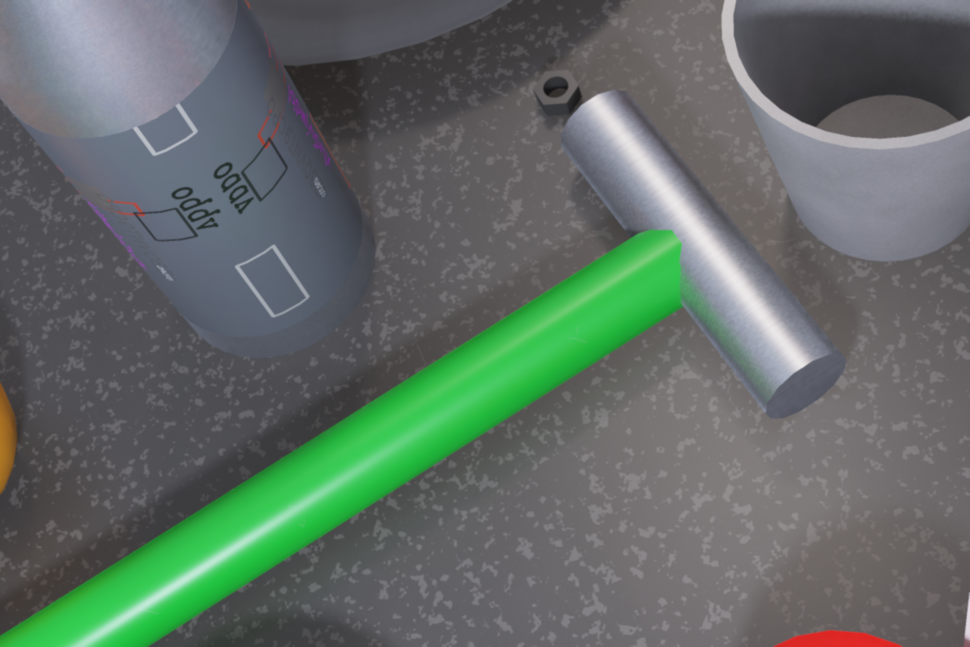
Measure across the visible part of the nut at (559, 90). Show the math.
True size ≈ 1.4 cm
Opposite edges: (539, 104), (575, 81)
Size in pixels = √((575 - 539)² + (104 - 81)²) = 43 px
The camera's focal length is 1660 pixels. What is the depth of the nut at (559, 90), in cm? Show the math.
Distance = focal length · true size / size in pixels = 1660 · 1.4 / 43 = 54.0 cm
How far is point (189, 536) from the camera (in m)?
0.466
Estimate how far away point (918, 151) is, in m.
0.411
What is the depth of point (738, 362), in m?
0.460
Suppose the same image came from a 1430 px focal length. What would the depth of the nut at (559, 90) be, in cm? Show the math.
Distance = focal length · true size / size in pixels = 1430 · 1.4 / 43 = 46.6 cm
